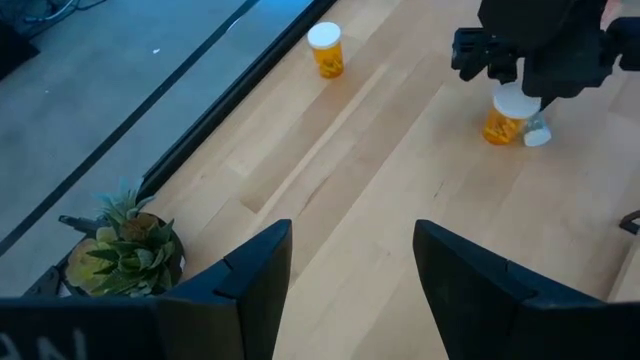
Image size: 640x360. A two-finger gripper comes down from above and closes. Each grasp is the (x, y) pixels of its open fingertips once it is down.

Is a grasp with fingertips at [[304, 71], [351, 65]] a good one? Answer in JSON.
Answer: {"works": false, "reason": "slips"}

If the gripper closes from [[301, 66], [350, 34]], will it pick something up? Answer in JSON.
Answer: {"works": true}

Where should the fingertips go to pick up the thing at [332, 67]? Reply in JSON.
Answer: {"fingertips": [[305, 56], [349, 45]]}

